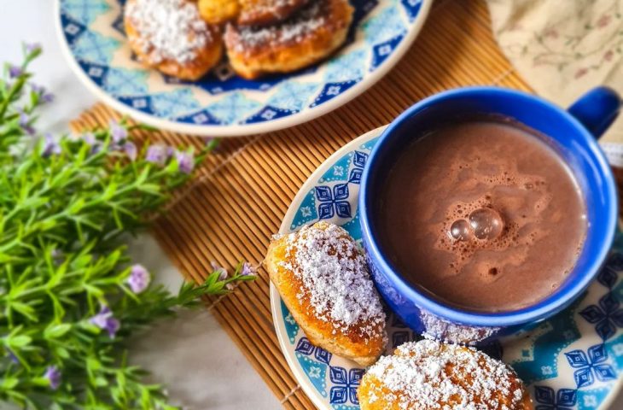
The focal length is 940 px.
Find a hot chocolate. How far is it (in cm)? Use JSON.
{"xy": [483, 216], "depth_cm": 35.9}
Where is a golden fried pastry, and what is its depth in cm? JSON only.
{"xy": [328, 290], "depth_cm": 36.4}
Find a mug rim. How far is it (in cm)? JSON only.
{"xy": [489, 317], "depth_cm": 33.5}
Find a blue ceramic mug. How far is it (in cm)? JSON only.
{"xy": [571, 149], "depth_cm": 36.2}
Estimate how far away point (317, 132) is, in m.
0.428
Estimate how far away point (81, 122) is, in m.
0.458
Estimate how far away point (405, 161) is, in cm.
37.3
